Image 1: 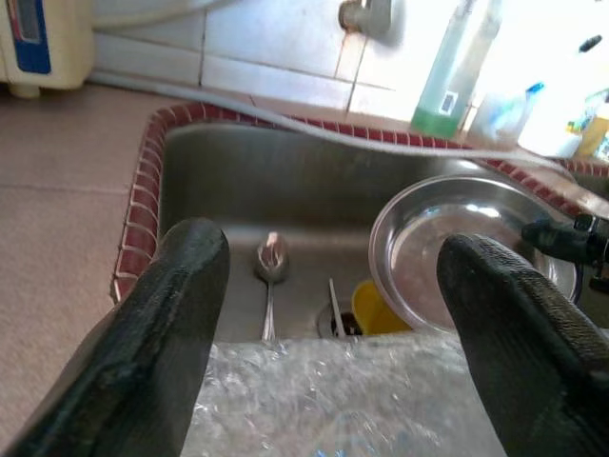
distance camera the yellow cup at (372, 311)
0.356 metres.
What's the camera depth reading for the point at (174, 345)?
0.063 metres.
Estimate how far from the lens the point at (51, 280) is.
0.152 metres.
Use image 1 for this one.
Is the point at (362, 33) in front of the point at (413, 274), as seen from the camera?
Nope.
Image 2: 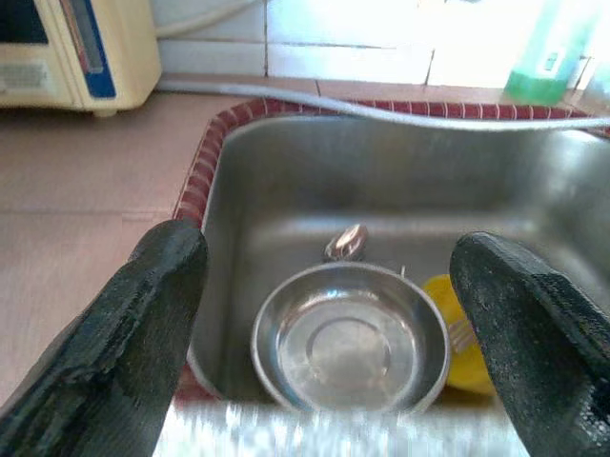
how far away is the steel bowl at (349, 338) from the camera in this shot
0.356 metres.
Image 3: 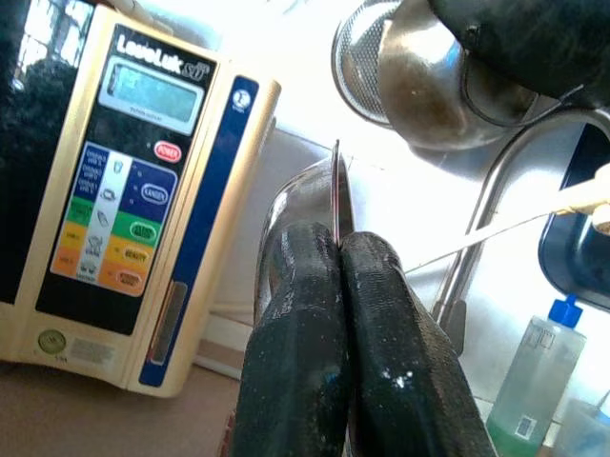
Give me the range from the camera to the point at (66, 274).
0.279 metres.
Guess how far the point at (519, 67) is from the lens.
0.319 metres.
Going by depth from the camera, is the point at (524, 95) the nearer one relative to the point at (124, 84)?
Nope.
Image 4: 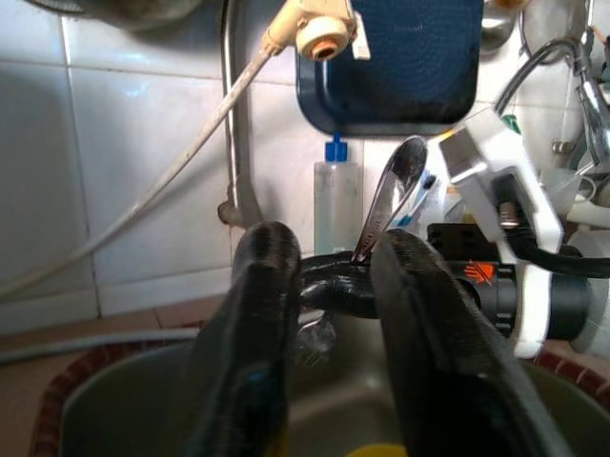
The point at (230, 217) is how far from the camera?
0.486 metres.
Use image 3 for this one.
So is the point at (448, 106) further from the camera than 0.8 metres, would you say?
Nope.
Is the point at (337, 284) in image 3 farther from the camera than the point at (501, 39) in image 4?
Nope.
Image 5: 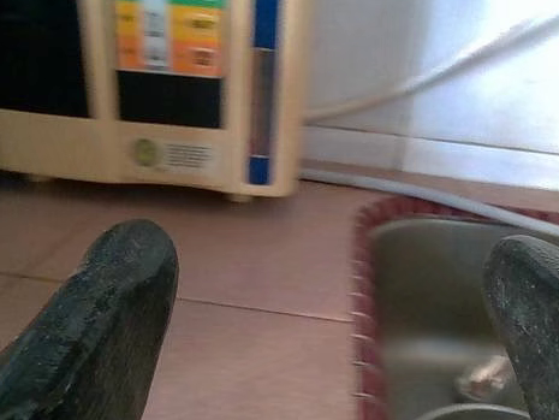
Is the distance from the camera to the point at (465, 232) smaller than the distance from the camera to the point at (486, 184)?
Yep.
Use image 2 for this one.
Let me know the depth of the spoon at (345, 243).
0.429 metres.
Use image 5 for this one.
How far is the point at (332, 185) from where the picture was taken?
0.433 metres.
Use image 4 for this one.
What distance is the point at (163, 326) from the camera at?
0.425 metres.
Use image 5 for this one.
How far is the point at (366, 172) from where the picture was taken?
0.476 metres.
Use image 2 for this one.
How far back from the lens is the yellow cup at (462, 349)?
0.313 metres.
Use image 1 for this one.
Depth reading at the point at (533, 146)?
0.570 metres.
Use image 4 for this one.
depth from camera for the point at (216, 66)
0.476 metres.
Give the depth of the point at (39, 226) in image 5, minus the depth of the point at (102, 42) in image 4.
-0.093 metres.
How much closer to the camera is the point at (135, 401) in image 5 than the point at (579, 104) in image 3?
0.267 metres.
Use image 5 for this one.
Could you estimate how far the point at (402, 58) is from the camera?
0.451 metres.
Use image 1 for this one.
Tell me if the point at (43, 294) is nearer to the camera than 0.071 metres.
Nope.
